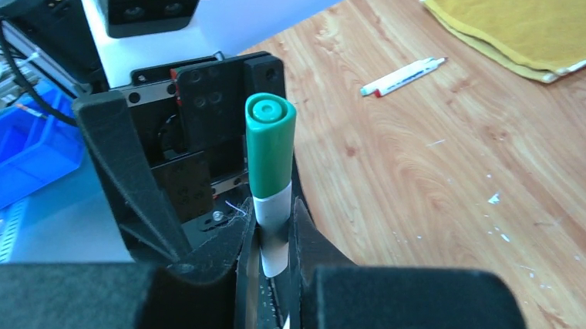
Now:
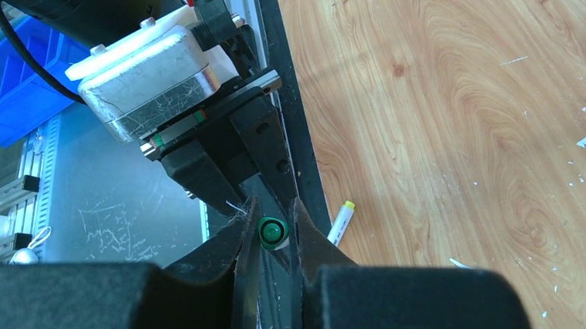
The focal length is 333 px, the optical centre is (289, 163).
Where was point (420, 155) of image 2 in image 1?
[373, 217]
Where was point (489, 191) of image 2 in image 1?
[430, 243]
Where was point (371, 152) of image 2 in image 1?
[332, 217]
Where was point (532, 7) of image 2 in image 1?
[442, 106]
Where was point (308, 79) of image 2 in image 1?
hidden
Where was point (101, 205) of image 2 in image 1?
hidden
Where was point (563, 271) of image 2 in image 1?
hidden
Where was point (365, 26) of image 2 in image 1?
[322, 119]
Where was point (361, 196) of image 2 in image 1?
hidden
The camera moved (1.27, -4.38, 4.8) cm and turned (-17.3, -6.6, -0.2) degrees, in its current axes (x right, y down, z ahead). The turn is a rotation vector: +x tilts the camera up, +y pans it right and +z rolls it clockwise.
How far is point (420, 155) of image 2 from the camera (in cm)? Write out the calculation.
Same point in image 1: (373, 217)
Lens distortion: small
With the camera's turn undone = (373, 217) rotated by (17.3, 6.6, 0.2) degrees = (415, 116)
Shift in y = 116 - 155 = -39 px
Pixels from centre = 116 - 163 = -47 px
Depth = (focal length × move down - pixels from centre × move ahead) / shift = (333 × (-4.38) - (-47) × 4.8) / (-39) = (-1458.54 - (-225.6)) / (-39) = -1232.94 / (-39) = 31.6 cm
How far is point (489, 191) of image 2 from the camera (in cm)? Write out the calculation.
Same point in image 1: (430, 243)
Lens distortion: small
With the camera's turn undone = (430, 243) rotated by (17.3, 6.6, 0.2) degrees = (473, 143)
Shift in y = 143 - 191 = -48 px
Pixels from centre = 143 - 163 = -20 px
Depth = (focal length × move down - pixels from centre × move ahead) / shift = (333 × (-4.38) - (-20) × 4.8) / (-48) = (-1458.54 - (-96)) / (-48) = -1362.54 / (-48) = 28.4 cm
